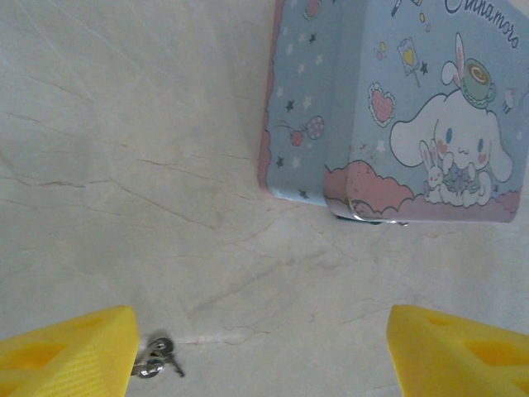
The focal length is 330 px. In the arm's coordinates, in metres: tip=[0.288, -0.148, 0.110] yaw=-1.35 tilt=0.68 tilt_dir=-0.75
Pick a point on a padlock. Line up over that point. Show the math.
Padlock: pixel (150, 367)
Going straight down, the gripper lands at: (161, 254)
Gap right in the picture ≈ -0.008 m
Gap up in the picture ≈ -0.061 m
Picture right, in the arm's axes = (cos(yaw), sin(yaw)) = (cos(-1.35), sin(-1.35)) = (0.219, -0.976)
Picture up, in the arm's axes = (-sin(yaw), cos(yaw)) = (0.976, 0.219)
Move = gap right * picture right + gap up * picture up = -0.008 * (0.219, -0.976) + (-0.061) * (0.976, 0.219) = (-0.061, -0.006) m
New position = tip + move = (0.288, -0.148) + (-0.061, -0.006) = (0.227, -0.154) m
Distance to move = sqrt((-0.061)^2 + (-0.006)^2) = 0.061 m
Lined up to begin with (within 0.02 m)? 0.061 >= 0.02, so no
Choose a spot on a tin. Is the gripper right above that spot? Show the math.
Tin: pixel (397, 107)
Going straight down, the gripper lands at: (161, 254)
Gap right in the picture ≈ 0.082 m
Gap up in the picture ≈ 0.071 m
Picture right, in the arm's axes = (cos(yaw), sin(yaw)) = (cos(-1.35), sin(-1.35)) = (0.219, -0.976)
Picture up, in the arm's axes = (-sin(yaw), cos(yaw)) = (0.976, 0.219)
Move = gap right * picture right + gap up * picture up = 0.082 * (0.219, -0.976) + 0.071 * (0.976, 0.219) = (0.087, -0.064) m
New position = tip + move = (0.288, -0.148) + (0.087, -0.064) = (0.375, -0.212) m
Distance to move = sqrt(0.087^2 + (-0.064)^2) = 0.108 m
Lined up (within 0.02 m)? 0.108 >= 0.02, so no
